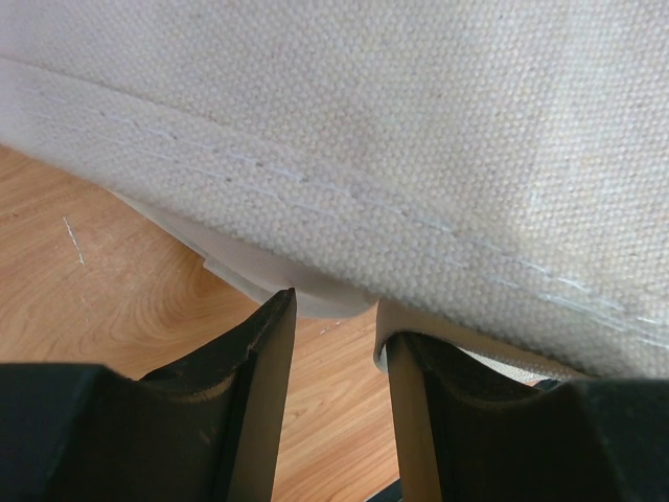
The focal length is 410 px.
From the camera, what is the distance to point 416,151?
0.073 m

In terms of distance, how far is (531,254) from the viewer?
0.068 meters

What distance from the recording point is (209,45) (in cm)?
7.8

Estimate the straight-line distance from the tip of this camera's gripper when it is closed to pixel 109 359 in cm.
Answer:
11.6

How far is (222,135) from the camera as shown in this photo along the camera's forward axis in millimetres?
76

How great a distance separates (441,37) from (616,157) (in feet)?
0.120

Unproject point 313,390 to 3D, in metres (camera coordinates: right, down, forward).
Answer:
(-0.016, 0.076, 0.228)

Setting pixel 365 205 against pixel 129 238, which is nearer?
pixel 365 205

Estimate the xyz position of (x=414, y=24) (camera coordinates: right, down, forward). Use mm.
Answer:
(13, -41, 73)

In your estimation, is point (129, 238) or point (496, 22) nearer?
point (496, 22)

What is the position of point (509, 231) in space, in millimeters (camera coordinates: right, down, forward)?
(29, -4, 69)

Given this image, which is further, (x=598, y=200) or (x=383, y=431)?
(x=383, y=431)

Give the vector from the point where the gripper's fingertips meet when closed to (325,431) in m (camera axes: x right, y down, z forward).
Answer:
(-0.008, 0.084, 0.086)

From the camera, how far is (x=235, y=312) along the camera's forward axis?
0.205 m

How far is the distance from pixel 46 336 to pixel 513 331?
19.1cm

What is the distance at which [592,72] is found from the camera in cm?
6.8

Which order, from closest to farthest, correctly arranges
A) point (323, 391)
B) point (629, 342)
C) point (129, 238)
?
1. point (629, 342)
2. point (129, 238)
3. point (323, 391)

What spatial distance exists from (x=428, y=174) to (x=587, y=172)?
0.088 ft

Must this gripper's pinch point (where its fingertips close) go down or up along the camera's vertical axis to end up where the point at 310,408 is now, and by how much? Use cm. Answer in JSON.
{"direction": "down", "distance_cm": 6.8}

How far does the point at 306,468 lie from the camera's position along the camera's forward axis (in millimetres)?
235

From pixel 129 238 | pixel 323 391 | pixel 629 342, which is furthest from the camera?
pixel 323 391

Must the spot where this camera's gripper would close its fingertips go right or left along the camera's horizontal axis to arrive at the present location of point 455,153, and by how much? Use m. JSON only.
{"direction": "right", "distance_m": 0.021}

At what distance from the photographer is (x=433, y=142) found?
7.3 centimetres

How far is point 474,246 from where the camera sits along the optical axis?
69 millimetres

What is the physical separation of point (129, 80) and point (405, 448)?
0.324 ft

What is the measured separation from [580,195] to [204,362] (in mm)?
77

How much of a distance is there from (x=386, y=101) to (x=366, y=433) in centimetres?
21.9
